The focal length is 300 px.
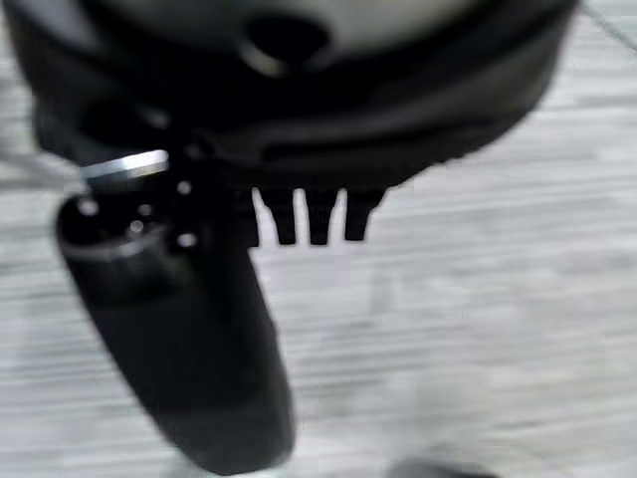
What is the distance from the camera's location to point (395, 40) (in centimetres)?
5.9

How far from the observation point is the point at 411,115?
2.60 inches

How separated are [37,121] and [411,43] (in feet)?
0.275

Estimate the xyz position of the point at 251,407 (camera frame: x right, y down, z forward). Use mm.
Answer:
(-15, 36, 68)

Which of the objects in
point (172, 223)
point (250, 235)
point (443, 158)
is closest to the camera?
point (172, 223)

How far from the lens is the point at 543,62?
0.113 meters

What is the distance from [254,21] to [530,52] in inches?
3.38

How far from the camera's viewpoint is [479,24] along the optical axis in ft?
0.209

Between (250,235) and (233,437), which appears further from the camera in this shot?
(250,235)

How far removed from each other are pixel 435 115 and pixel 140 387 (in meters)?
0.097

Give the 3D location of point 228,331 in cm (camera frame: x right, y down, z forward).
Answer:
(-1.7, 1.6, 5.8)

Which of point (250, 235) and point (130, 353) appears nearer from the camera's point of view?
point (130, 353)

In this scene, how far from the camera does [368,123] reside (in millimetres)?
64

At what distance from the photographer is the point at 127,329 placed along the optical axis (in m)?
0.070

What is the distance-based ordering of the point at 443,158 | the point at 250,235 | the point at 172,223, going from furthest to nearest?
the point at 250,235, the point at 443,158, the point at 172,223

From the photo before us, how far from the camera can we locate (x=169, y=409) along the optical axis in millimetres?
71

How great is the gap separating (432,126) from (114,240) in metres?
0.075

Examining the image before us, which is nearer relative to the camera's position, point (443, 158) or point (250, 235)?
point (443, 158)

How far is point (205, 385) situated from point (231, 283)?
2.4 cm

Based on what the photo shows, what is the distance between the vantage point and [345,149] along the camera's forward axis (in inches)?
2.52

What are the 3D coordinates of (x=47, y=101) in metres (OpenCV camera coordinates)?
(-0.056, -0.031, 0.062)

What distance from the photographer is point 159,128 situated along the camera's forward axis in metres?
0.061
